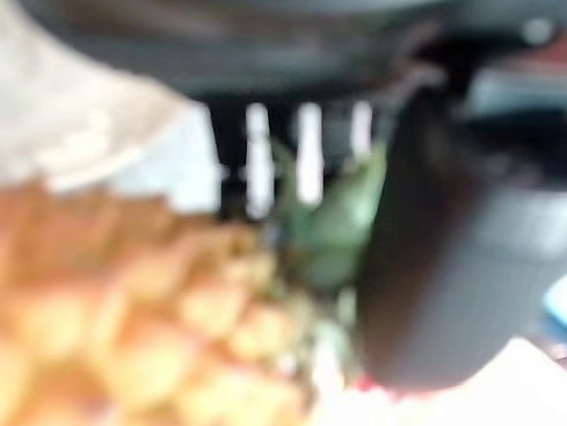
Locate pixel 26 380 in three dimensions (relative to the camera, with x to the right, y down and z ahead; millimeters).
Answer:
(-44, 29, 64)

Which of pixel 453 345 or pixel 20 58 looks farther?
pixel 20 58

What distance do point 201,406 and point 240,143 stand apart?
0.08 m

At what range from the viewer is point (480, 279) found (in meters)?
0.05

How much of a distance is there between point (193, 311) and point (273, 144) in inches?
2.78

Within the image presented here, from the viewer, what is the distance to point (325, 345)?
0.10m

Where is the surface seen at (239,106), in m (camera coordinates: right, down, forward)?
(-0.012, -0.029, 0.098)

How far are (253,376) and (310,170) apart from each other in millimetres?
74

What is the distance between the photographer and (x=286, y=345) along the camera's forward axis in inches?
3.81

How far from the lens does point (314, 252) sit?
11.9cm

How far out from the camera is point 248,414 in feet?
0.27

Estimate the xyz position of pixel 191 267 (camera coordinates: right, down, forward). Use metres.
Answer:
(-0.021, 0.013, 0.083)

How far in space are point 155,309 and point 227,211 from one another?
0.205 feet

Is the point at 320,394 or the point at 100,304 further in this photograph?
the point at 320,394

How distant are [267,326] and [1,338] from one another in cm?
5.4

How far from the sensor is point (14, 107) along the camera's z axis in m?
0.15

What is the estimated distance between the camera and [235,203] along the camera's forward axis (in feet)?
0.44

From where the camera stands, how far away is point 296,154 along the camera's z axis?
5.09 inches

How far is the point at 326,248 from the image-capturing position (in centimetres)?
11.6

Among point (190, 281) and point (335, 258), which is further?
point (335, 258)

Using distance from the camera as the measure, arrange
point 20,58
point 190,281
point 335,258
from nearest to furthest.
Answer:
point 190,281 → point 335,258 → point 20,58

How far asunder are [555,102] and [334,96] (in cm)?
4.2

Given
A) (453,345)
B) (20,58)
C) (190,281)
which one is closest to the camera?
(453,345)
